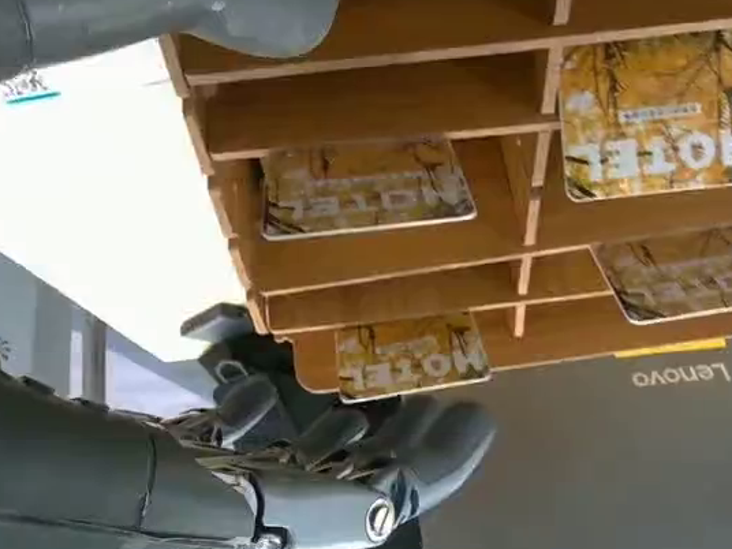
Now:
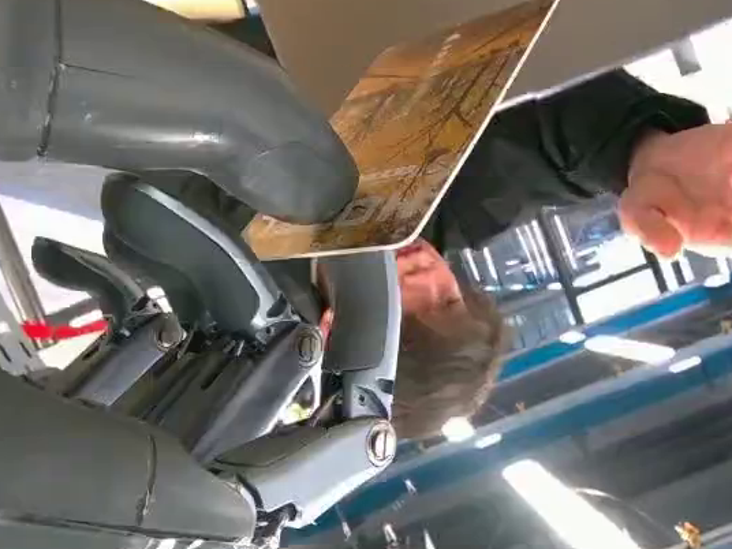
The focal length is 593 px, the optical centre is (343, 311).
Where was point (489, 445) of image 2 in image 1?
out of view
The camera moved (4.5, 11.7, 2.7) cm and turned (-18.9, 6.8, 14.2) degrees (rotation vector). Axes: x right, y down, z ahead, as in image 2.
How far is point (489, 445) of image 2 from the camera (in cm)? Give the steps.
In image 1: out of view, so can't triangulate
Depth by eye ≈ 386.5 cm
